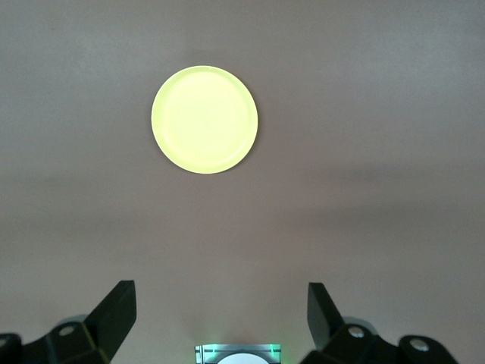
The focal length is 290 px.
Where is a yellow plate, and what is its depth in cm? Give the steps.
Location: (204, 120)
Opposite edges: (204, 66), (204, 174)
Size in pixels = 174 - 66 = 108 px
Physical size ≈ 18.6 cm
Distance from the camera = focal length * physical size / size in pixels = 290 * 18.6 / 108 = 49.9 cm
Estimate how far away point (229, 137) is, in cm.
53.0
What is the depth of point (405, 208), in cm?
57.2
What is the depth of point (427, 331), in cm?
65.3
